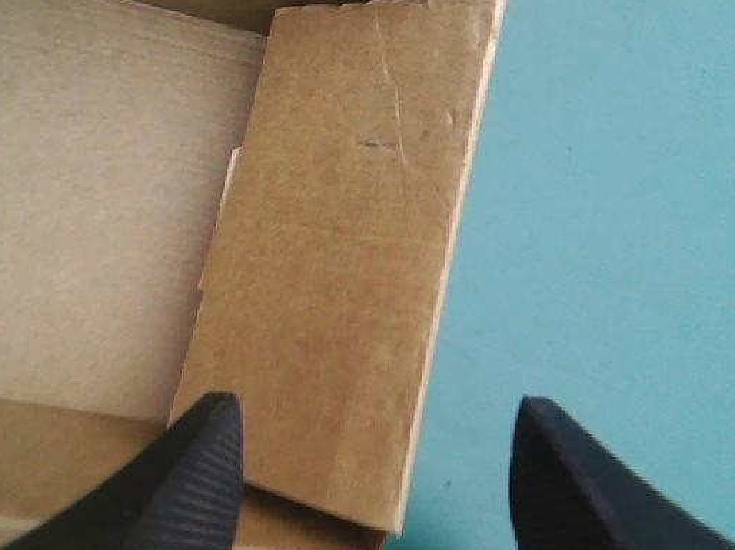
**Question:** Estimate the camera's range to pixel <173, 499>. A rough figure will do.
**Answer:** Roughly 9 cm.

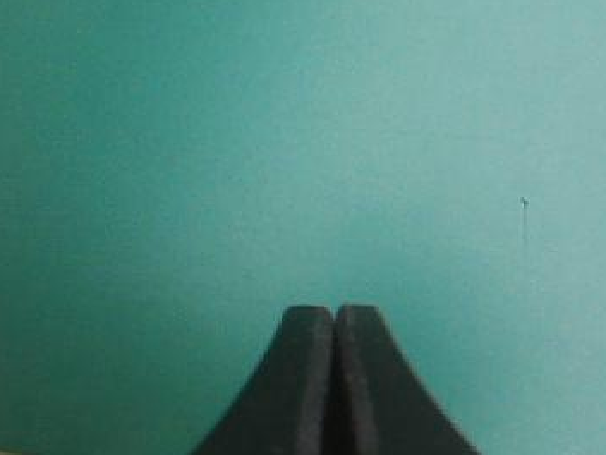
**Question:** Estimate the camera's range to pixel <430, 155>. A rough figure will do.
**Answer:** Roughly 27 cm.

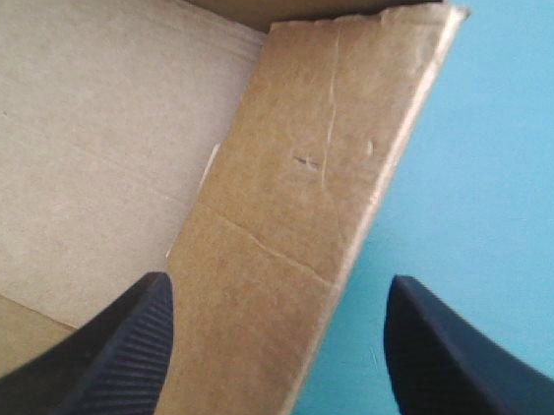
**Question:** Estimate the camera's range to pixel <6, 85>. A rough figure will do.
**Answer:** Roughly 25 cm.

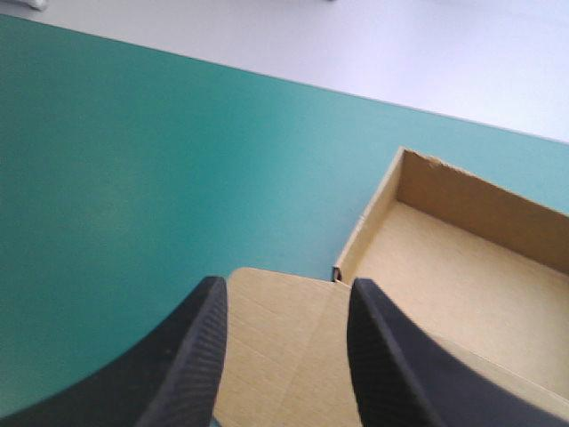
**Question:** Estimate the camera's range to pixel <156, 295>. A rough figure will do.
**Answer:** Roughly 51 cm.

